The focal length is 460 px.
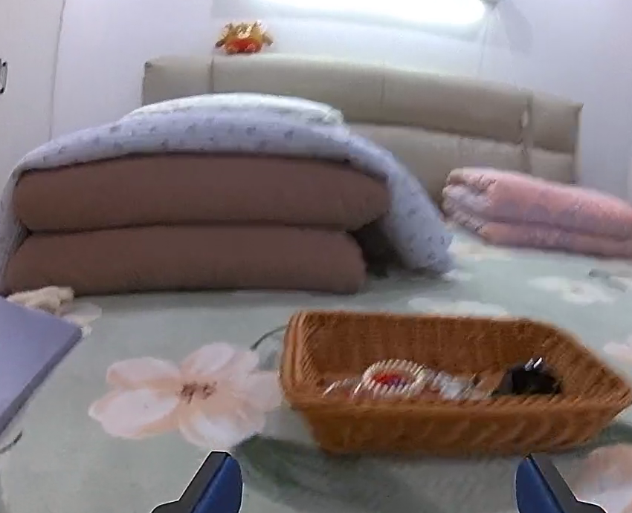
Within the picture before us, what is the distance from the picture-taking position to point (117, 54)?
1.834m

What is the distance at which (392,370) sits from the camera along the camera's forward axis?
0.373m

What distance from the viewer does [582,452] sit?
31.8 cm

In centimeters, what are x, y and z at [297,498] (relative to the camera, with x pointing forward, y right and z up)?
(27.7, -1.6, -16.1)

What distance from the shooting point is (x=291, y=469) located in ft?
1.015

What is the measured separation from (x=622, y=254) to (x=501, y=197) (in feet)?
1.685

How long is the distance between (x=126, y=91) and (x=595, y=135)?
7.460 feet

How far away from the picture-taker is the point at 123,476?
0.948 feet

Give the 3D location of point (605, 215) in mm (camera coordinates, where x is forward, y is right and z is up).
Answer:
(1288, 933, 170)

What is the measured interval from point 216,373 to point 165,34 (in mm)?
1887

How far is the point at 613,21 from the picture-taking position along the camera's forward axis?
1869 mm

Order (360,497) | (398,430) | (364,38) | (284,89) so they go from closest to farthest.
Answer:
1. (360,497)
2. (398,430)
3. (284,89)
4. (364,38)

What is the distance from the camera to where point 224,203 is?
0.716 m

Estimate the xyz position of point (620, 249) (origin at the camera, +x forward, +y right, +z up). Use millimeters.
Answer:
(1321, 1026, 62)

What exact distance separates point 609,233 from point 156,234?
136.2cm

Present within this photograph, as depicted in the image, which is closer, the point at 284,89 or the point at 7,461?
the point at 7,461

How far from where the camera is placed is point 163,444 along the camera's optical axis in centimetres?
33.3

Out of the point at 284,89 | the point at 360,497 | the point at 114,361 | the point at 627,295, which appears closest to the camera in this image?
the point at 360,497

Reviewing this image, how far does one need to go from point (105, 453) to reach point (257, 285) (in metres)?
0.443

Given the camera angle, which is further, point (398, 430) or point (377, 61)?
point (377, 61)

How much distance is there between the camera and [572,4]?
1862mm

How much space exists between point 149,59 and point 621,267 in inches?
80.02

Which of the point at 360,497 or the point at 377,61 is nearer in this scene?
the point at 360,497
